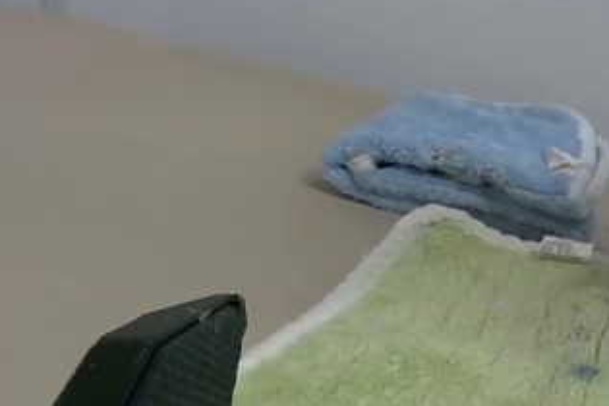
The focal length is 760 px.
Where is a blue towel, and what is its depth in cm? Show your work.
Pixel: (521, 167)
Edges: (346, 132), (603, 185)
Apparent size = √((603 − 346)² + (185 − 132)²) = 262 px
True size ≈ 13.0 cm
Distance from the camera = focal length × true size ÷ apparent size = 760 × 13.0 ÷ 262 = 37.7 cm
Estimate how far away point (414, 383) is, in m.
0.242
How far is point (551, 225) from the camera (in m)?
0.364
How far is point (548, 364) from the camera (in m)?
0.265
